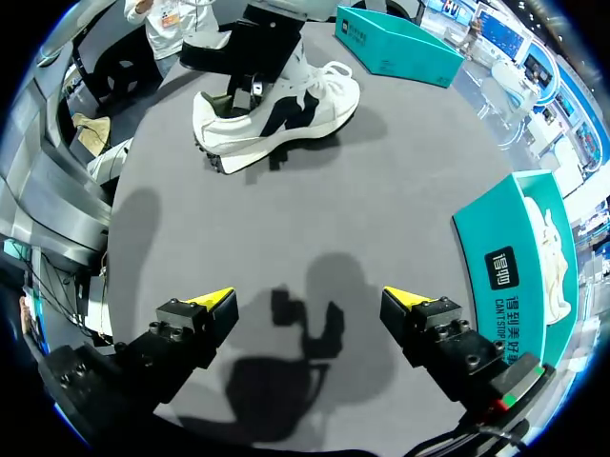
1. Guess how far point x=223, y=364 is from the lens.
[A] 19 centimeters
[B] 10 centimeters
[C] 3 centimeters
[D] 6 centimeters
[A]
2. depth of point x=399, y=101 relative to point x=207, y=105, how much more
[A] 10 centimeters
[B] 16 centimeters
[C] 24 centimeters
[B]
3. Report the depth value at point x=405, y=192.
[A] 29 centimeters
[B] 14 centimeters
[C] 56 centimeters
[A]
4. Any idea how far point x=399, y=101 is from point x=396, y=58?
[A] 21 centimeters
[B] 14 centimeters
[B]
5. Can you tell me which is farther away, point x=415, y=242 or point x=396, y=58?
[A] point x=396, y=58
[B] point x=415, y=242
[A]
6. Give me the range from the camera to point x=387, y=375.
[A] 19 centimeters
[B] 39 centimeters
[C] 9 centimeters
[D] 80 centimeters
[A]
